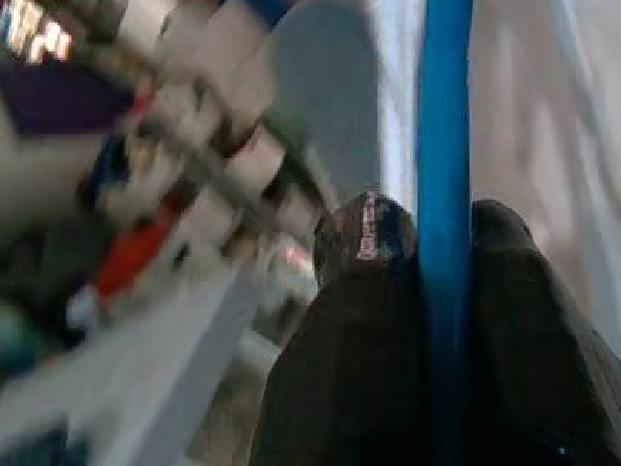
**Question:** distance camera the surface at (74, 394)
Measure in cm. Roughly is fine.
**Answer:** Approximately 94 centimetres

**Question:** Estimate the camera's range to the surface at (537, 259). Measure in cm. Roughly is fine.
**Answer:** Approximately 7 centimetres

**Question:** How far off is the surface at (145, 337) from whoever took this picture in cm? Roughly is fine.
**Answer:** Approximately 89 centimetres

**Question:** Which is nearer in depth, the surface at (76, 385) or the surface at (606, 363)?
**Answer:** The surface at (606, 363)

